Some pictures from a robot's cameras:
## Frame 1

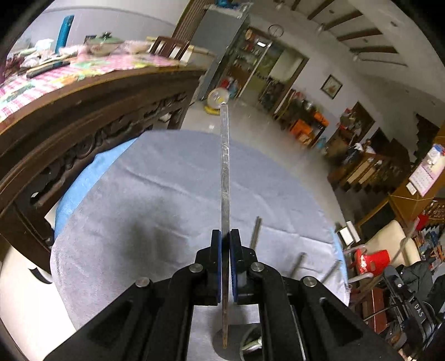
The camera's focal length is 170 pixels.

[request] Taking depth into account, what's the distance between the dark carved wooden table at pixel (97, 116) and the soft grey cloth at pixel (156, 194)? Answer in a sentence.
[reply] The distance from the dark carved wooden table at pixel (97, 116) to the soft grey cloth at pixel (156, 194) is 8.8 inches.
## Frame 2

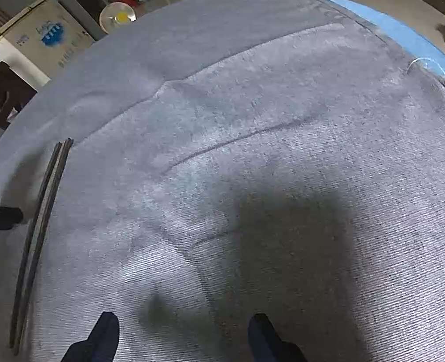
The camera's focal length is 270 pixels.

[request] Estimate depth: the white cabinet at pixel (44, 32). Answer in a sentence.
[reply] From the lens, the white cabinet at pixel (44, 32) is about 58.7 inches away.
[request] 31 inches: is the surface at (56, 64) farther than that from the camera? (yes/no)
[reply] yes
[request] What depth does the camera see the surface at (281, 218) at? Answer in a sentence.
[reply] Looking through the camera, the surface at (281, 218) is about 6.3 inches away.
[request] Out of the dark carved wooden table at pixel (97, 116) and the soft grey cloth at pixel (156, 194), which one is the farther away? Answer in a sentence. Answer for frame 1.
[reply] Of the dark carved wooden table at pixel (97, 116) and the soft grey cloth at pixel (156, 194), the more distant from the viewpoint is the soft grey cloth.
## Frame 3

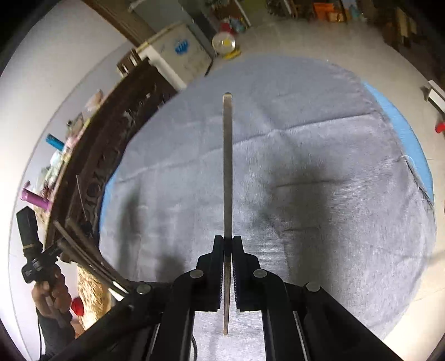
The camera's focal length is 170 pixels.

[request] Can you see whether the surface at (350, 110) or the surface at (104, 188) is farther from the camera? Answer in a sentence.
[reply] Ranking the surface at (350, 110) and the surface at (104, 188) by depth, the farther comes out as the surface at (104, 188).
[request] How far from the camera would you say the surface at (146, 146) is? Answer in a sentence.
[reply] The range from the camera to the surface at (146, 146) is 21.3 inches.
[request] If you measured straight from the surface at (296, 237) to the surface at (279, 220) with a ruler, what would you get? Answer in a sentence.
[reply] The distance of the surface at (296, 237) from the surface at (279, 220) is about 1.5 inches.
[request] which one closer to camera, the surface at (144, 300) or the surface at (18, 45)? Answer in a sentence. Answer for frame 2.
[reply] Of the surface at (144, 300) and the surface at (18, 45), the camera is closer to the surface at (144, 300).
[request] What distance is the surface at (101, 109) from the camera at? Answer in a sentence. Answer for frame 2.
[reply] The photo places the surface at (101, 109) at a depth of 12.6 inches.
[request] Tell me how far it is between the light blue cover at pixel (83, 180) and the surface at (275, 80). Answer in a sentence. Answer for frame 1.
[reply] The vector from the light blue cover at pixel (83, 180) to the surface at (275, 80) has a length of 196.9 inches.
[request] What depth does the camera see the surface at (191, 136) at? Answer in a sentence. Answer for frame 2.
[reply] The photo places the surface at (191, 136) at a depth of 8.9 inches.
